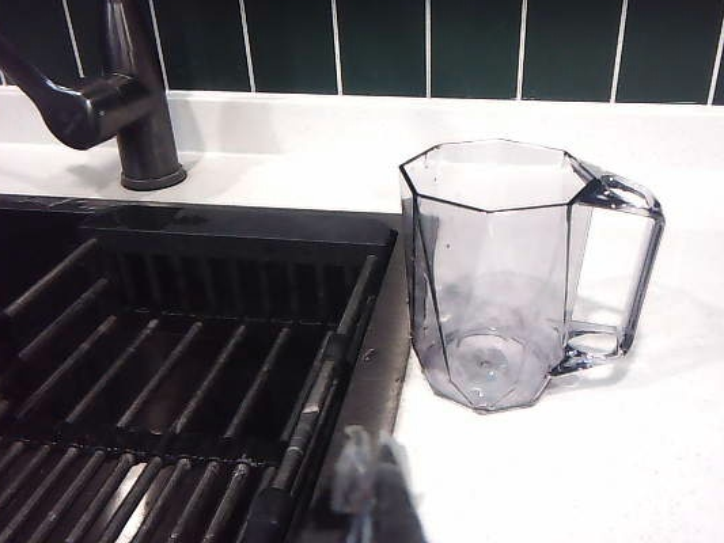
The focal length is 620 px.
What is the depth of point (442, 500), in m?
0.23
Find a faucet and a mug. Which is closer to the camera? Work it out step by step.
Faucet: pixel (124, 105), depth ≈ 44.0 cm
Mug: pixel (492, 268), depth ≈ 23.3 cm
Comparison: 23.3 < 44.0
Answer: mug
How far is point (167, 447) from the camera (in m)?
0.34
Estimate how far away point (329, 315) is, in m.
0.43
